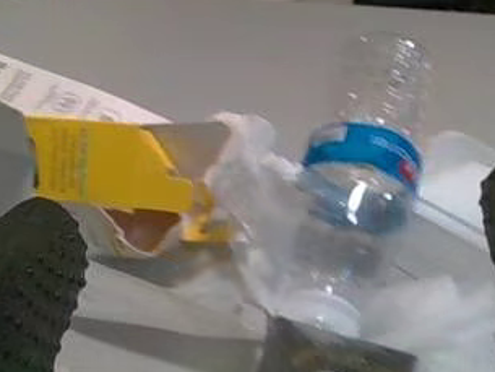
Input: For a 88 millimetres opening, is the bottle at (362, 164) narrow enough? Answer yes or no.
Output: yes
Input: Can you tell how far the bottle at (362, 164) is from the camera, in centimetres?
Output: roughly 28 centimetres
